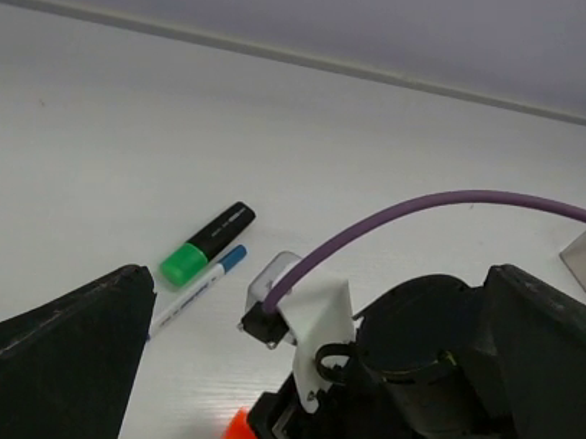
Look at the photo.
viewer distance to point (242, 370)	44.8 cm
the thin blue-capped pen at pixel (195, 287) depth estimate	47.0 cm
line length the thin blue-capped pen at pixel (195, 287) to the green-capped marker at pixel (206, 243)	4.1 cm
